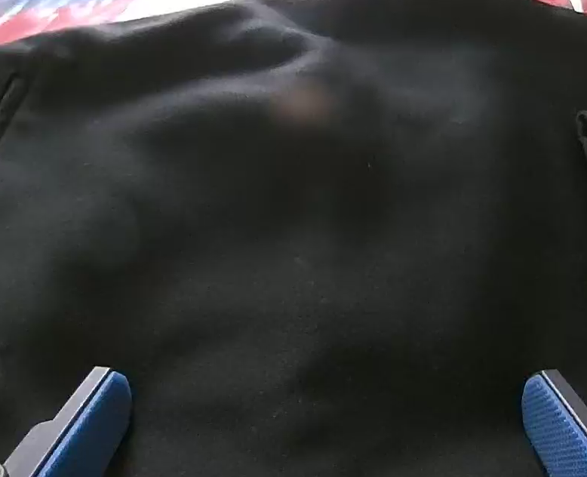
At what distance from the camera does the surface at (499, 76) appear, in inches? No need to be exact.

Approximately 6 inches.

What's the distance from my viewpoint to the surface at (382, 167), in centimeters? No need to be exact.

Approximately 13 centimeters.

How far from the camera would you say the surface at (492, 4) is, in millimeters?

Approximately 169 millimeters.

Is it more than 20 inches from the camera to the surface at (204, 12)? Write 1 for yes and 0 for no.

0

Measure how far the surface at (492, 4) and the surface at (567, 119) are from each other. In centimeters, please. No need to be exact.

Approximately 7 centimeters.

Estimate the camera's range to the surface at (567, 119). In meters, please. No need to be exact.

Approximately 0.14 meters.

